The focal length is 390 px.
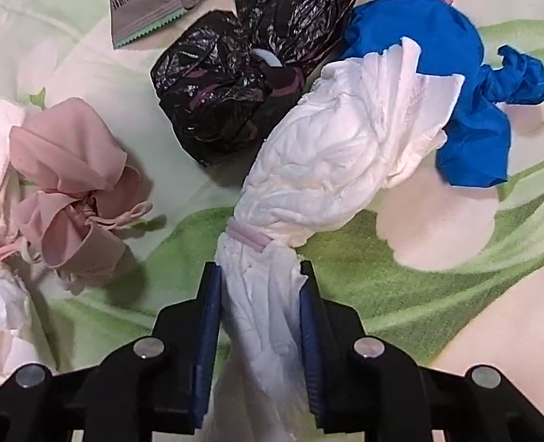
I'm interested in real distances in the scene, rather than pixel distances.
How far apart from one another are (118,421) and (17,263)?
15.4cm

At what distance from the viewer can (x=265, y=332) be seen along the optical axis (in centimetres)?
10.8

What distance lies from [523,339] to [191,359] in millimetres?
122

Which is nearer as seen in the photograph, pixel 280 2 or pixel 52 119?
pixel 52 119

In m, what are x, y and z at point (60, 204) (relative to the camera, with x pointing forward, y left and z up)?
(0.144, 0.087, 0.005)

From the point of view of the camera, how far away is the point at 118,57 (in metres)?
0.20

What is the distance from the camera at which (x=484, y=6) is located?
0.542ft

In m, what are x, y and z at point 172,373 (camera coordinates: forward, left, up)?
(0.075, 0.020, -0.032)

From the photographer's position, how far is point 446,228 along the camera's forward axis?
0.14 metres

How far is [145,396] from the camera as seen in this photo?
69 millimetres

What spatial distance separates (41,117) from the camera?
0.476 feet

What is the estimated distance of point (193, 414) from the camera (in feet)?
0.22

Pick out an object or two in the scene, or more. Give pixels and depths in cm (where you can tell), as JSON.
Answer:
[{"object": "black bag", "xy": [237, 85], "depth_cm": 13.1}, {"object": "blue bag", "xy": [446, 66]}]

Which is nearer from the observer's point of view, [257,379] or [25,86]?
[257,379]

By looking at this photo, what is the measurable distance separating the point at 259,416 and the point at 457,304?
0.08 metres

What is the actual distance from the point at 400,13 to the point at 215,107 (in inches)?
3.42

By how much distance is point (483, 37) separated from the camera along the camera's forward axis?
16.1cm

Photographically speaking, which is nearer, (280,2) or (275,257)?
(275,257)
